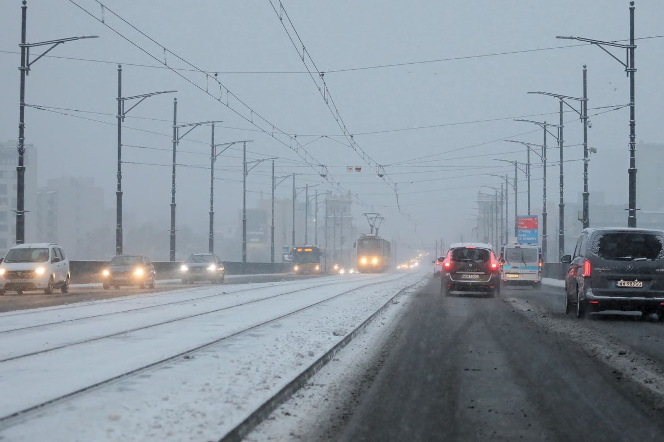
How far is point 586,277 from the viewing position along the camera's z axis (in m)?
17.8

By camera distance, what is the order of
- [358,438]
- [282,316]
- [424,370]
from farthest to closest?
[282,316] → [424,370] → [358,438]

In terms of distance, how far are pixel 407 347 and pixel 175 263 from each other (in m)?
39.9

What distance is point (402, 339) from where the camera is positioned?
44.9 ft

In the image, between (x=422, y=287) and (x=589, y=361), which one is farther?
(x=422, y=287)

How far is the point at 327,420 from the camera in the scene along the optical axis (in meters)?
7.12

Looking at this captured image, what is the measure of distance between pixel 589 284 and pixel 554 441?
39.7 ft

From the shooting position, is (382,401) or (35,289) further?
(35,289)

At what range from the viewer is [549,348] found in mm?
12431

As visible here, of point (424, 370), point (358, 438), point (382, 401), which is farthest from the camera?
point (424, 370)

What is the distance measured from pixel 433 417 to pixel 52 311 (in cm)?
1439

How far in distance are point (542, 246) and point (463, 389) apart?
53.8 meters

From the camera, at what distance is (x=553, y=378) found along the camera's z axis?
9.40 metres

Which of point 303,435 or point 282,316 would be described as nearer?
point 303,435

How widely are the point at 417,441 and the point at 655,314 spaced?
630 inches

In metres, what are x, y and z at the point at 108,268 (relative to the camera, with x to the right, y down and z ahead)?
(-9.24, 1.98, 34.65)

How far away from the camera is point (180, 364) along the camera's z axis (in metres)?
9.86

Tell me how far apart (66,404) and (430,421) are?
3132 millimetres

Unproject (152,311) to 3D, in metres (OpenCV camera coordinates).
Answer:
(-4.21, 2.11, 19.64)

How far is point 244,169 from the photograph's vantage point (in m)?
60.4

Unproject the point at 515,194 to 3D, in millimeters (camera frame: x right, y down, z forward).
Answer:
(15510, -2222, 70689)

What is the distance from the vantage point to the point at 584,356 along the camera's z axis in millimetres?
11423

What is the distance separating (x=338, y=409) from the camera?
25.0 ft
